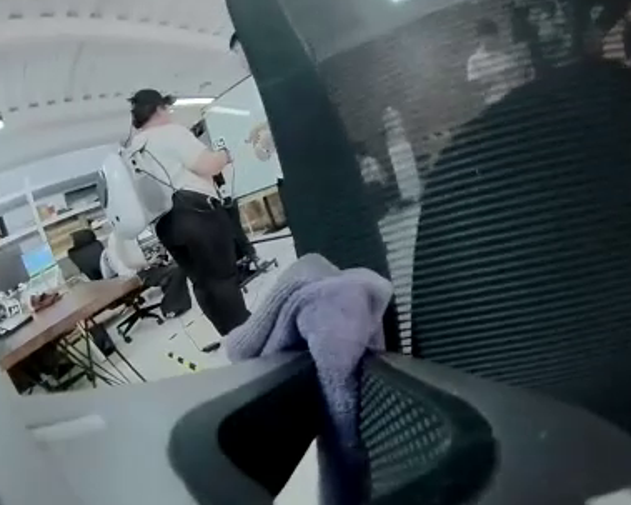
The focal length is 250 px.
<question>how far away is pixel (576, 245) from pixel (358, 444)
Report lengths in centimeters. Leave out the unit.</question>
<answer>15.4</answer>
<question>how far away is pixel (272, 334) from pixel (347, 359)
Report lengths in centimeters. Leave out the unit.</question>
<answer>3.3</answer>
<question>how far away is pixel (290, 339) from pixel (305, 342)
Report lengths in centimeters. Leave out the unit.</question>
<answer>0.6</answer>
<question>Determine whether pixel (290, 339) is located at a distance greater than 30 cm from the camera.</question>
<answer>nope</answer>
